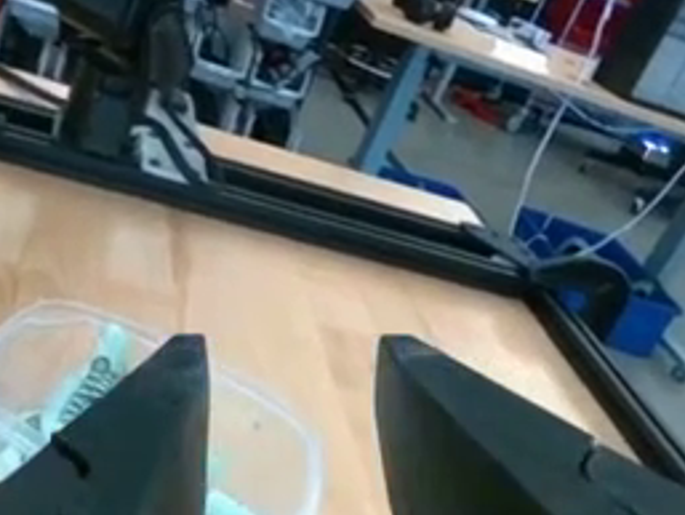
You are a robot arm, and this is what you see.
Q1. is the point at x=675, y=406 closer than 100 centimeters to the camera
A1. nope

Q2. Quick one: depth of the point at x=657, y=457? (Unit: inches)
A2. approx. 22.4 inches

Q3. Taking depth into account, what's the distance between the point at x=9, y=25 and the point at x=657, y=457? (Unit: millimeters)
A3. approx. 2030 millimeters

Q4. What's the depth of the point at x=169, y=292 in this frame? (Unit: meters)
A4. approx. 0.517 meters

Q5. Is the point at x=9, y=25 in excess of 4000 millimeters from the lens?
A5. nope

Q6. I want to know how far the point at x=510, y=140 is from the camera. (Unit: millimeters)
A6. approx. 4311 millimeters

